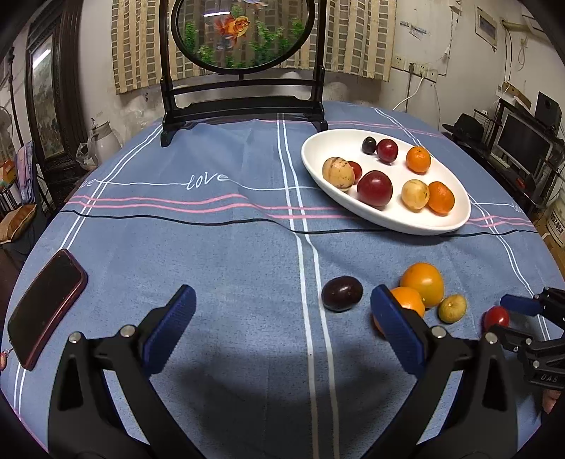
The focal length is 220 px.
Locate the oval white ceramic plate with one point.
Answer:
[318, 162]

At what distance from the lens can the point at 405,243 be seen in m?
0.201

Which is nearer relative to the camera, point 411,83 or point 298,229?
point 298,229

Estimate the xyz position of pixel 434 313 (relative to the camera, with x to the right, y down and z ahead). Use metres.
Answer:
(0.135, 0.080, 0.146)

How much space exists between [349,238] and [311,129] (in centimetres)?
31.7

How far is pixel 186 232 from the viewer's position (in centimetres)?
20.8

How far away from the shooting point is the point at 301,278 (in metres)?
0.176

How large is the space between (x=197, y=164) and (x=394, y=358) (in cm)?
34.0

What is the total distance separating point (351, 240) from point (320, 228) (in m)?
0.034

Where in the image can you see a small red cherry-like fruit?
(356,170)

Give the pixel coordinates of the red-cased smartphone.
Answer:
[46,307]

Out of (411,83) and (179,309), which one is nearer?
(179,309)

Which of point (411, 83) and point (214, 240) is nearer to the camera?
point (214, 240)

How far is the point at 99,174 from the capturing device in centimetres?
27.5

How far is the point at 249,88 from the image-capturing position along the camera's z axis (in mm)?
949

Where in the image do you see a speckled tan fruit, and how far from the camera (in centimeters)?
(338, 174), 22.6 centimeters

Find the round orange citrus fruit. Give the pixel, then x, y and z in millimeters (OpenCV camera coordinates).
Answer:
[410, 300], at (87, 52, 123)

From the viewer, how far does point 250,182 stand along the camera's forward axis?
27.7cm

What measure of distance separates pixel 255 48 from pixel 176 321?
0.485 m

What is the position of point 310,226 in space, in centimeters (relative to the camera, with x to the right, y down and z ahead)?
(2.8, 0.2, 21.9)

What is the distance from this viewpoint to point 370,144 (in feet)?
1.076

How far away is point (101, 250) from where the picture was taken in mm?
182
